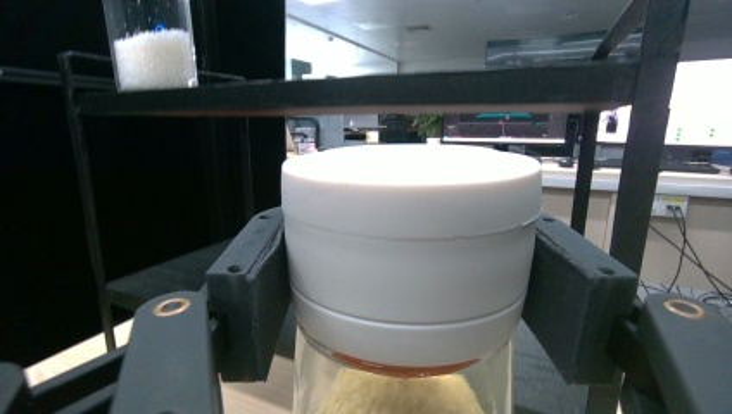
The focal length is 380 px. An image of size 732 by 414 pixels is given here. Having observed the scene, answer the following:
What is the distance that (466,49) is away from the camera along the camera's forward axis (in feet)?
18.17

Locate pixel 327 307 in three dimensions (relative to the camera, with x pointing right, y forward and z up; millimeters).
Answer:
(-7, 69, -19)

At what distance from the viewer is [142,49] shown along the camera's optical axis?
10.68 inches

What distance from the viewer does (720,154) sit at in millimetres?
1557

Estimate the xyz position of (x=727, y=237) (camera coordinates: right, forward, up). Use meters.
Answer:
(1.253, 1.293, -0.105)

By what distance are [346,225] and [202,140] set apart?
1.48 metres

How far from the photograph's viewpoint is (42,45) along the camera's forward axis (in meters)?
1.00

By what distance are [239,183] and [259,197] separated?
89 mm

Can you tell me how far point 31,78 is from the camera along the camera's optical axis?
0.96 meters

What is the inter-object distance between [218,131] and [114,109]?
1.20 meters

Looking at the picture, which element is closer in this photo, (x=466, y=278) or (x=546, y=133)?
(x=466, y=278)

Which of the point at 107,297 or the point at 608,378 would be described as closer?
the point at 608,378

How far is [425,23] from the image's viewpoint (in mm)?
5403

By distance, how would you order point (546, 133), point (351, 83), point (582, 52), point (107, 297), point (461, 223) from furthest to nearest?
point (582, 52)
point (546, 133)
point (107, 297)
point (351, 83)
point (461, 223)

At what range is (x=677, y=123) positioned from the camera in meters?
1.60

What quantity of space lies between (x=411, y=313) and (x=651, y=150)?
20.9 cm

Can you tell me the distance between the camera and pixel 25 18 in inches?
37.67

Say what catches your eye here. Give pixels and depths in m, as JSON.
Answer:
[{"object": "white-lidded jar", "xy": [411, 259], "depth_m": 0.061}]
